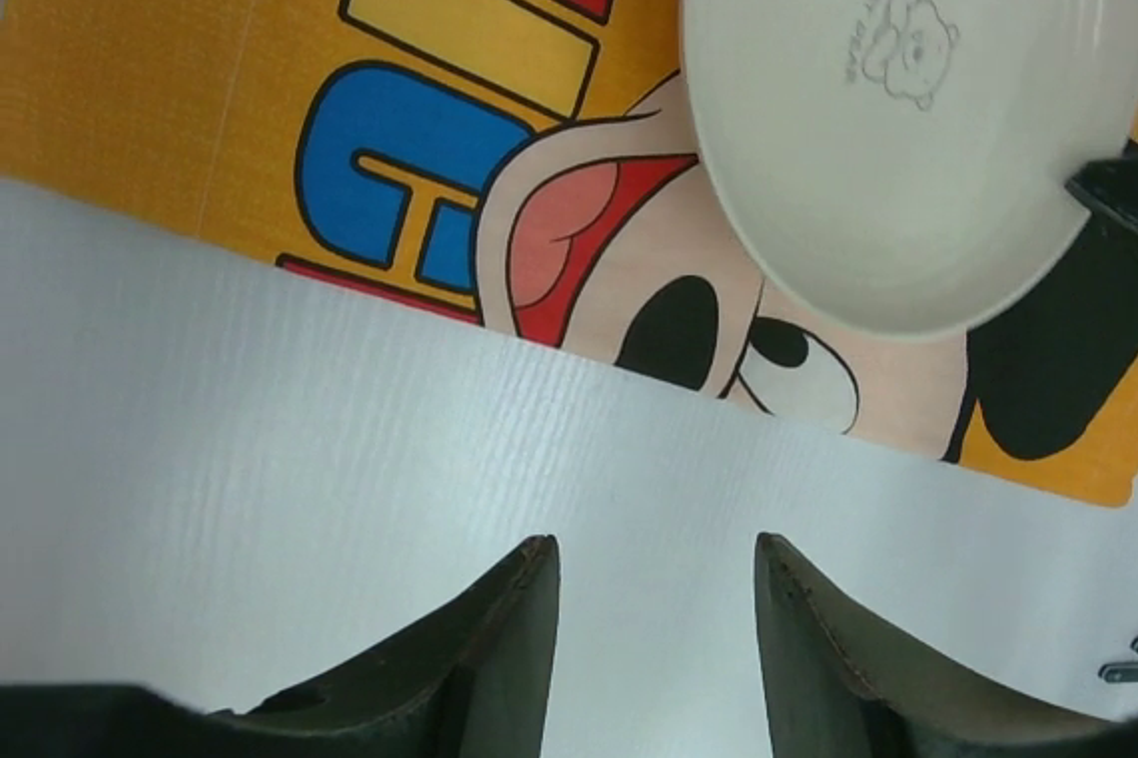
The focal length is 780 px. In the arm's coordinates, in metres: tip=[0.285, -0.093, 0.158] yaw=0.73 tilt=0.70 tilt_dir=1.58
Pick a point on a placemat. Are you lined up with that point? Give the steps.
Placemat: at (464, 146)
Where the gripper would land, going straight down: (456, 377)
Error right in the image ≈ 0.008 m
Error up in the image ≈ 0.075 m
Image right, in the arm's axes = (cos(yaw), sin(yaw)) = (cos(0.73), sin(0.73)) = (0.745, 0.667)
Image up, in the arm's axes = (-sin(yaw), cos(yaw)) = (-0.667, 0.745)
Move = error right · image right + error up · image up = 0.008 · (0.745, 0.667) + 0.075 · (-0.667, 0.745) = (-0.044, 0.061) m
Target = tip + move = (0.285, -0.093) + (-0.044, 0.061) = (0.241, -0.032) m
Distance to move = √((-0.044)² + 0.061²) = 0.075 m
Lined up (within 0.02 m)? 0.075 ≥ 0.02, so no
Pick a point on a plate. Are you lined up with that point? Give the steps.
Plate: at (899, 122)
Where the gripper would land, going straight down: (456, 377)
Error right in the image ≈ 0.167 m
Error up in the image ≈ 0.083 m
Image right, in the arm's axes = (cos(yaw), sin(yaw)) = (cos(0.73), sin(0.73)) = (0.745, 0.667)
Image up, in the arm's axes = (-sin(yaw), cos(yaw)) = (-0.667, 0.745)
Move = error right · image right + error up · image up = 0.167 · (0.745, 0.667) + 0.083 · (-0.667, 0.745) = (0.069, 0.173) m
Target = tip + move = (0.285, -0.093) + (0.069, 0.173) = (0.354, 0.080) m
Distance to move = √(0.069² + 0.173²) = 0.186 m
Lined up (within 0.02 m)? 0.186 ≥ 0.02, so no
